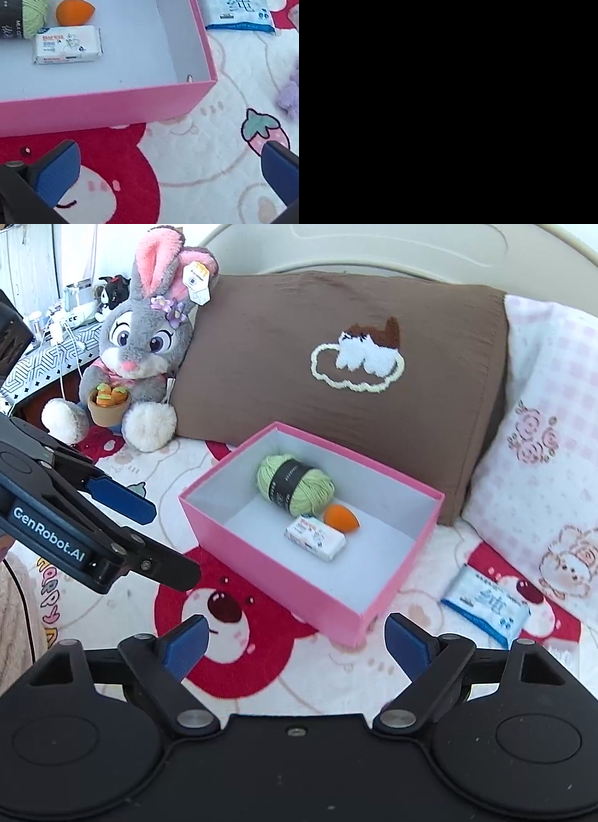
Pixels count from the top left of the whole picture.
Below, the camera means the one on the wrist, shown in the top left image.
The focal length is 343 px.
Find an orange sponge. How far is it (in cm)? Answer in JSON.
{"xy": [74, 12], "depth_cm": 42.5}
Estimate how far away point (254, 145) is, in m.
0.430
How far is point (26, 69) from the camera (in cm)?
40.4
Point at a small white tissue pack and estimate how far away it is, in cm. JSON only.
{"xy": [67, 45], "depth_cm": 41.1}
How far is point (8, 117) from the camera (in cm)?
30.8
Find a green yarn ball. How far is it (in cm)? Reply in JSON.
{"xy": [4, 7], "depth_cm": 36.5}
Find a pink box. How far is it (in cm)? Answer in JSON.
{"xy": [82, 107], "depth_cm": 32.3}
